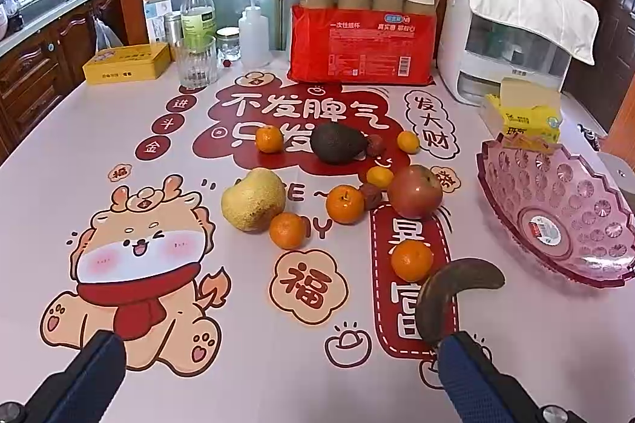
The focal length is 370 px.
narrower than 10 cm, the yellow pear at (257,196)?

yes

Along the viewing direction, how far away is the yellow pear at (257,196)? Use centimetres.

approx. 39.0 cm

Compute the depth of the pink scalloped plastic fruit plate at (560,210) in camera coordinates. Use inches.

approx. 17.3 in

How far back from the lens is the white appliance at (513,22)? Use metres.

approx. 0.462 m

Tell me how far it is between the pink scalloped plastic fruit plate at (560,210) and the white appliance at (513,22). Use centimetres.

approx. 32.3 cm

